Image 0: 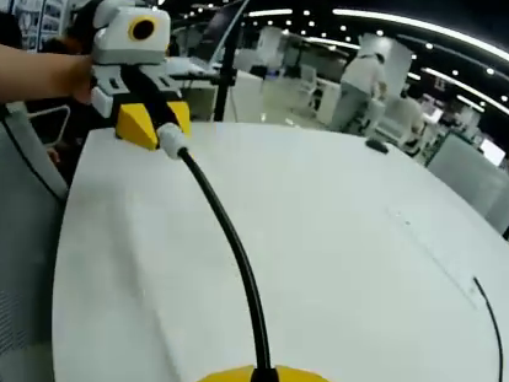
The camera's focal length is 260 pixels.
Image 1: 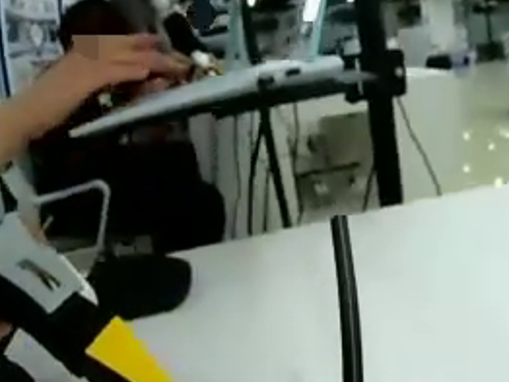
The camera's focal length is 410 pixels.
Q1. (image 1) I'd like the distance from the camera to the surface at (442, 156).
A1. 1.75 metres.

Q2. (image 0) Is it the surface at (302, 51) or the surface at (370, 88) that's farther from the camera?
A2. The surface at (302, 51).

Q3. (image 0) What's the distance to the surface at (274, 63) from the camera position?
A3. 5.52 metres.

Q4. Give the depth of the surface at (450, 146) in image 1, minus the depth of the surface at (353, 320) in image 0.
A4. 1.50 metres.

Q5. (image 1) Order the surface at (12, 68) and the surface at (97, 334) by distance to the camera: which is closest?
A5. The surface at (97, 334).

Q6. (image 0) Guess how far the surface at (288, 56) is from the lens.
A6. 5.60 metres.

